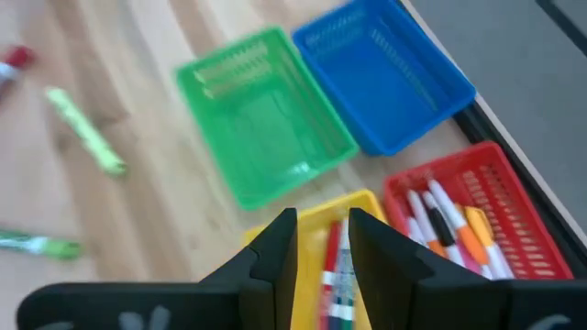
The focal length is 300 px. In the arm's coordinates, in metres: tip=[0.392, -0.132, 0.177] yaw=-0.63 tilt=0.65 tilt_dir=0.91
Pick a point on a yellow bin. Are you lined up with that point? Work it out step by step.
Yellow bin: pixel (316, 218)
Where the gripper would land if lowered straight down: (301, 241)
Gap right in the picture: about 0.012 m
Gap up in the picture: about 0.017 m
Picture right, in the arm's axes = (cos(yaw), sin(yaw)) = (cos(-0.63), sin(-0.63)) = (0.808, -0.589)
Picture up, in the arm's axes = (-sin(yaw), cos(yaw)) = (0.589, 0.808)
Move = gap right * picture right + gap up * picture up = 0.012 * (0.808, -0.589) + 0.017 * (0.589, 0.808) = (0.020, 0.007) m
Target = tip + move = (0.392, -0.132) + (0.020, 0.007) = (0.412, -0.125) m
Length of the move = sqrt(0.020^2 + 0.007^2) = 0.021 m
Lined up (within 0.02 m)? 0.021 >= 0.02, so no
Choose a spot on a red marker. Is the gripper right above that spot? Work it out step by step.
Red marker: pixel (19, 58)
Where the gripper would land if lowered straight down: (301, 241)
Gap right in the picture: about -0.315 m
Gap up in the picture: about 0.199 m
Picture right, in the arm's axes = (cos(yaw), sin(yaw)) = (cos(-0.63), sin(-0.63)) = (0.808, -0.589)
Picture up, in the arm's axes = (-sin(yaw), cos(yaw)) = (0.589, 0.808)
Move = gap right * picture right + gap up * picture up = -0.315 * (0.808, -0.589) + 0.199 * (0.589, 0.808) = (-0.137, 0.346) m
Target = tip + move = (0.392, -0.132) + (-0.137, 0.346) = (0.255, 0.214) m
Length of the move = sqrt((-0.137)^2 + 0.346^2) = 0.372 m
Lined up (within 0.02 m)? 0.372 >= 0.02, so no
